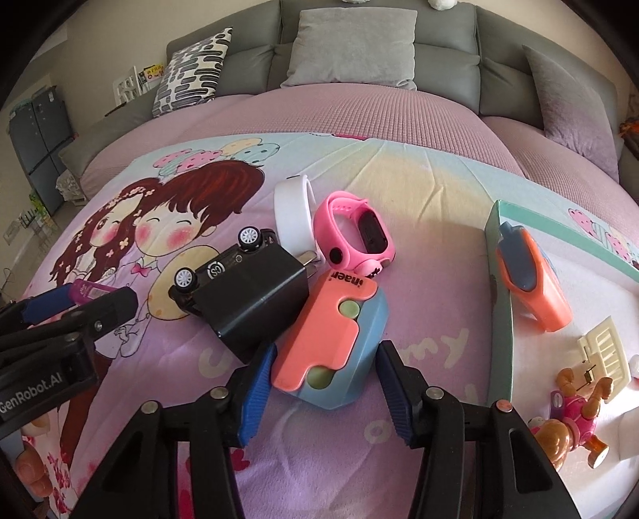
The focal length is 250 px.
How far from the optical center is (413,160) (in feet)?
0.74

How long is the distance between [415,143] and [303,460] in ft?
1.18

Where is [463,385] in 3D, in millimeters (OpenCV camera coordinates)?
(71, 53, 103)

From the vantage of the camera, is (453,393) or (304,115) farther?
(304,115)

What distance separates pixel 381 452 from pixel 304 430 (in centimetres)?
3.7

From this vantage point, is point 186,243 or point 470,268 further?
point 186,243

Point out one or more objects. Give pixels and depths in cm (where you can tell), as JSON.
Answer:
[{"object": "black charger block", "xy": [255, 295], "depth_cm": 10.1}, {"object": "pink watch", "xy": [353, 235], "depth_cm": 16.3}, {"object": "black toy car", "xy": [223, 263]}, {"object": "coral-and-blue case", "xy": [331, 347], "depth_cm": 10.6}, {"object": "teal-rimmed tray", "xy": [496, 280], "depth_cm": 12.0}]

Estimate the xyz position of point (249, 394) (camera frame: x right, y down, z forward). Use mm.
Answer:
(-26, 39, 76)

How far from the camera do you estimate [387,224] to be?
0.17m

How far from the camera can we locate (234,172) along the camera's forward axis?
0.23m

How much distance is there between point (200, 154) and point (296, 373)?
1.054 ft

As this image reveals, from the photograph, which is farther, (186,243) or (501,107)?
(501,107)

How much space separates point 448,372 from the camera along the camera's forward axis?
0.357 ft

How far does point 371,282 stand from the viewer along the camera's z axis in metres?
0.12

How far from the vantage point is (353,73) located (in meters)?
0.50

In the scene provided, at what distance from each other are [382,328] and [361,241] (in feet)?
0.21

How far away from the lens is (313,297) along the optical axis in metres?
0.12

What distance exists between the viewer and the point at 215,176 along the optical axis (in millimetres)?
226
